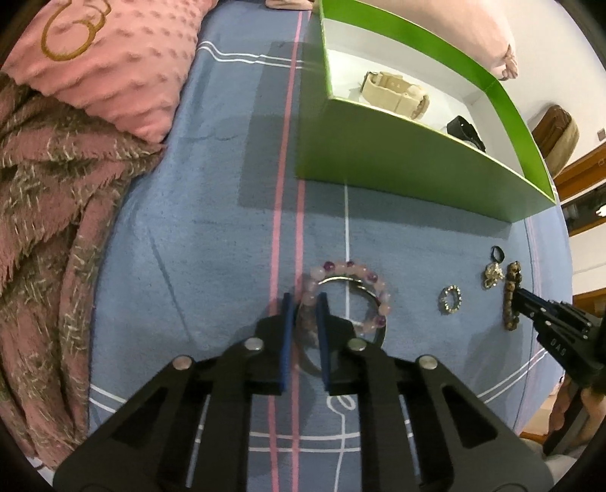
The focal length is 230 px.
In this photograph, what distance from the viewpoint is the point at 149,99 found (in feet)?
0.34

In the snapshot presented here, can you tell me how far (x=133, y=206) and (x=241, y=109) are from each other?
0.352 ft

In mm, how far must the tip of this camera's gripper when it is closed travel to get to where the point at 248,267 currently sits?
37

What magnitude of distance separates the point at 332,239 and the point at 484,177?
119 millimetres

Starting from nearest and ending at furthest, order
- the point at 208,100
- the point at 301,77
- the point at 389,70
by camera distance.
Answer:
the point at 208,100 < the point at 301,77 < the point at 389,70

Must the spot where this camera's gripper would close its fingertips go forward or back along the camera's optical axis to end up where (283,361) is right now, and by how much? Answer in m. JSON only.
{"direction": "back", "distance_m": 0.057}

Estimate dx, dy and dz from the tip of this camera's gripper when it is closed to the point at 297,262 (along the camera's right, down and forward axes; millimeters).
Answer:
(-3, -23, 7)

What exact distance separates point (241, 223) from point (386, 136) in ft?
0.31

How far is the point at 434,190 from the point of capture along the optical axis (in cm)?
15.3

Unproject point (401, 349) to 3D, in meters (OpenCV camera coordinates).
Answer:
(0.067, 0.074, 0.136)

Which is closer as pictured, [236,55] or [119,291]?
[119,291]

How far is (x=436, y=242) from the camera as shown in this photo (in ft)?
0.54

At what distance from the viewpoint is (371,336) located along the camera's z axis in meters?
0.13

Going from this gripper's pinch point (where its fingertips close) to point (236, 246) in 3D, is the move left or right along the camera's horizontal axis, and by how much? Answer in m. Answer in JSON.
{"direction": "left", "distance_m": 0.039}

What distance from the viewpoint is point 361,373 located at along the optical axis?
0.07 m

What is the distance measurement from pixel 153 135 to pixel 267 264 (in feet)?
0.38

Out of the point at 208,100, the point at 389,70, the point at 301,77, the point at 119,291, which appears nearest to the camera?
the point at 119,291

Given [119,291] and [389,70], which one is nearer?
[119,291]

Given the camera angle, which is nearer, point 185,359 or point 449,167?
point 185,359

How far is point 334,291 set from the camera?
5.40 inches

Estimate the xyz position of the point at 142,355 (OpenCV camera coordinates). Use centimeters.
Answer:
(-9.6, 6.8, 10.2)

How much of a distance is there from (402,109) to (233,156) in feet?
0.46

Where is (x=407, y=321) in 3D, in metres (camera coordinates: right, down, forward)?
(0.072, 0.055, 0.142)

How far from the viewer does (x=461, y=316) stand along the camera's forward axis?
0.503 feet

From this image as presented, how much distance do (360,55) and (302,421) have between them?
354 millimetres

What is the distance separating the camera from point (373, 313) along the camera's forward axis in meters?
0.14

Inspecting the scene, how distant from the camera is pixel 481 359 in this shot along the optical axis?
0.15m
